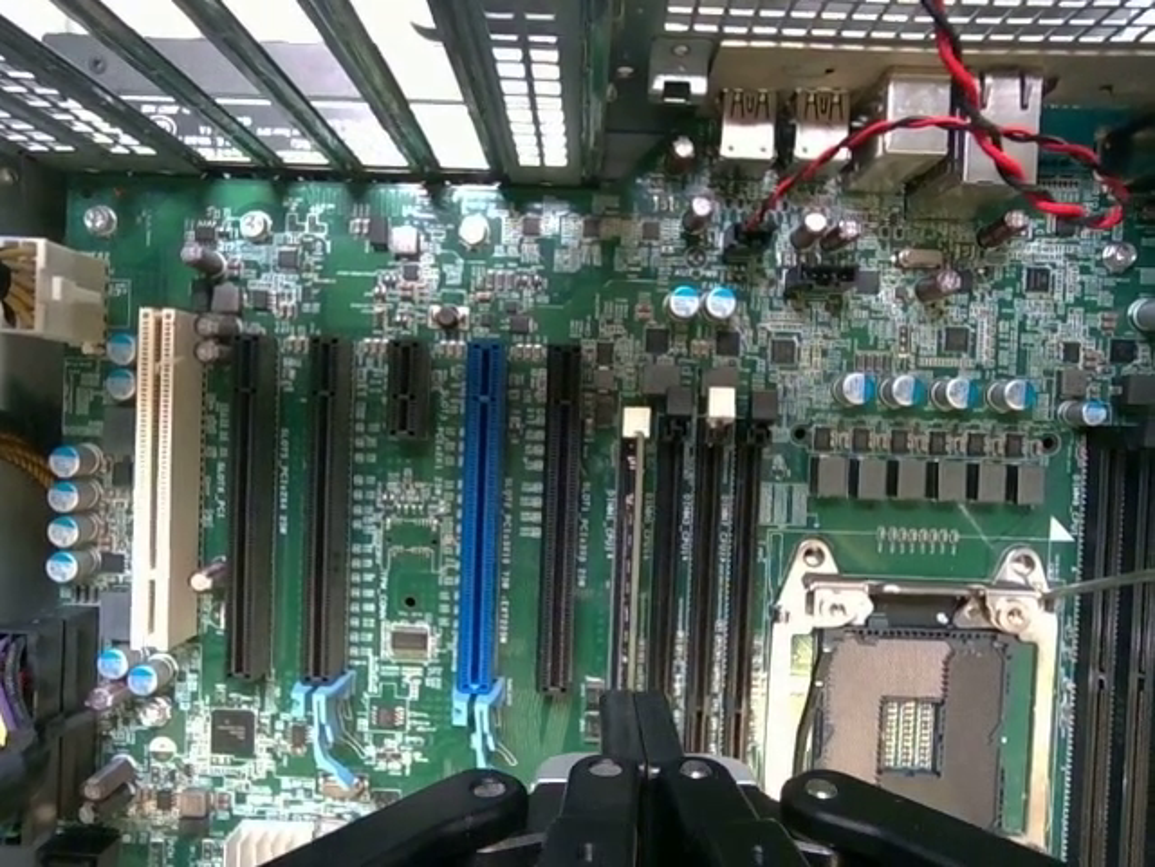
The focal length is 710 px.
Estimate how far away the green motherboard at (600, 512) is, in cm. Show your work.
Actual span ~ 23.7 cm
Opposite edges: (201, 519), (1080, 505)
Apparent span = sqrt((1080 - 201)**2 + (519 - 505)**2) = 879 px
Distance from the camera = focal length * actual span / apparent span = 710 * 23.7 / 879 = 19.1 cm
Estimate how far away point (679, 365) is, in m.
0.189
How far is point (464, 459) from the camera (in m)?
0.182
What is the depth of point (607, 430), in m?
0.190
